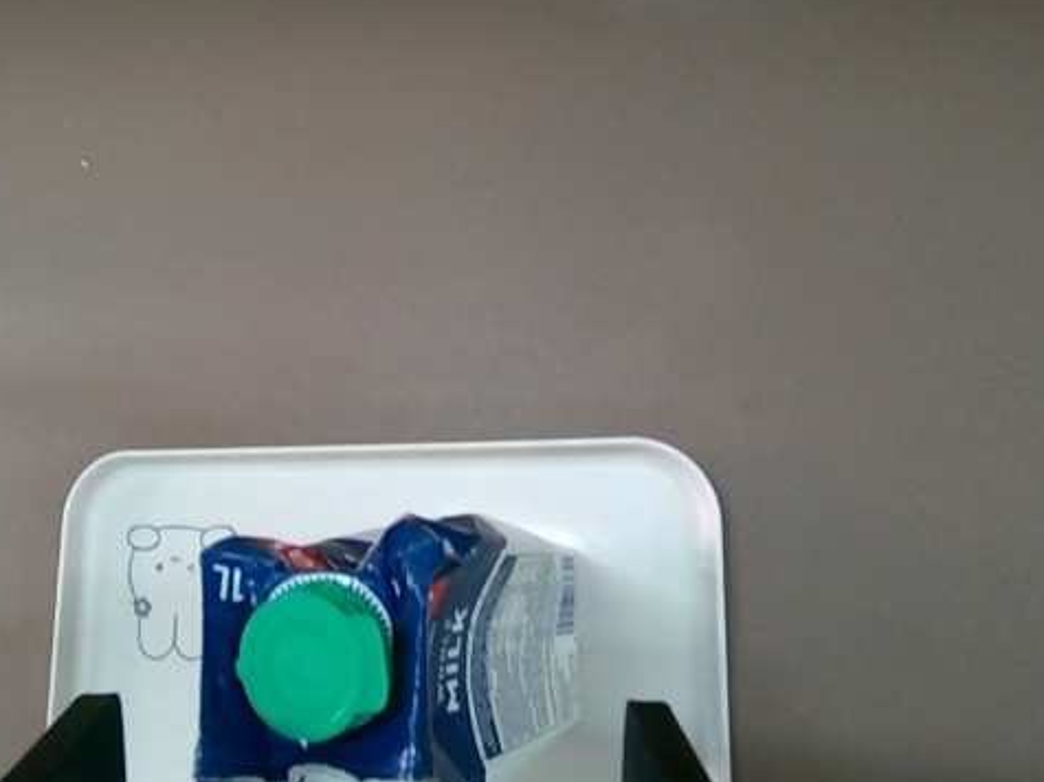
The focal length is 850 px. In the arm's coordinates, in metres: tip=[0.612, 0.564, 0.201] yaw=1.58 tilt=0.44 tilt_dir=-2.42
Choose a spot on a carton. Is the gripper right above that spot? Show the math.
Carton: at (368, 761)
Going straight down, the gripper lands at: (396, 715)
Error right in the picture ~ -0.006 m
Error up in the picture ~ -0.009 m
Picture right, in the arm's axes = (cos(yaw), sin(yaw)) = (cos(1.58), sin(1.58)) = (-0.009, 1.000)
Picture up, in the arm's axes = (-sin(yaw), cos(yaw)) = (-1.000, -0.009)
Move = error right * picture right + error up * picture up = -0.006 * (-0.009, 1.000) + (-0.009) * (-1.000, -0.009) = (0.009, -0.006) m
Goal = tip + move = (0.612, 0.564) + (0.009, -0.006) = (0.621, 0.558) m
Distance to move = sqrt(0.009**2 + (-0.006)**2) = 0.011 m
Lined up (within 0.02 m)? 0.011 < 0.02, so yes
